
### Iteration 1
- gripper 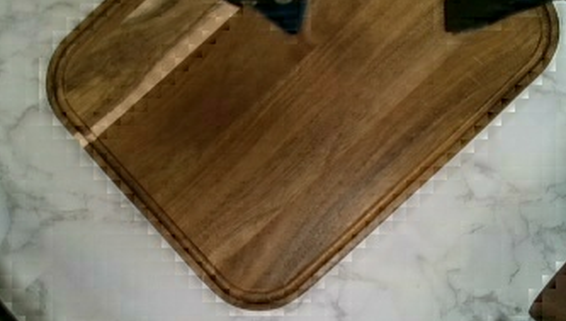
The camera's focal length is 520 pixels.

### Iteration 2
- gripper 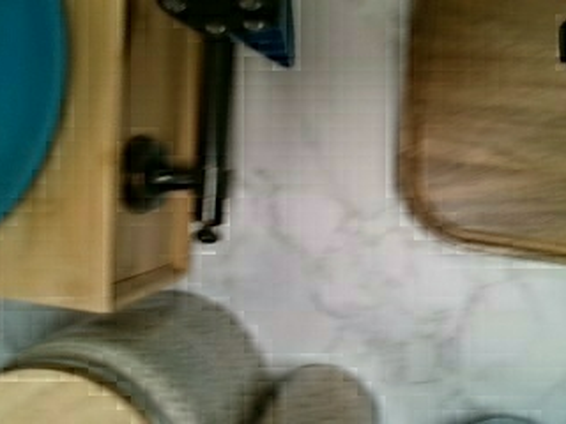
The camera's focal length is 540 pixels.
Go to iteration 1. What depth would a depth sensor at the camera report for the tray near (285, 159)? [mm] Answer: It's 458 millimeters away.
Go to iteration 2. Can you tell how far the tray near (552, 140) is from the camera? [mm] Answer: Around 370 millimeters.
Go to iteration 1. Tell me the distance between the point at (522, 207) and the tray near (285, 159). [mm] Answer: 209 millimeters
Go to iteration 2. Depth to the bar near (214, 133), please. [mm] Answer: I'd estimate 341 millimeters.
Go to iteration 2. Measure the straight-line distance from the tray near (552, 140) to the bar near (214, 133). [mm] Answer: 231 millimeters
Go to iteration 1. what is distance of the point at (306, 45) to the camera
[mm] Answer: Roughly 467 millimeters from the viewpoint.
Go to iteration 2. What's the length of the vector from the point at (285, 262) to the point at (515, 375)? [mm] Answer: It comes to 191 millimeters.
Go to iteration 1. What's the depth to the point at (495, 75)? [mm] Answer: Approximately 464 millimeters.
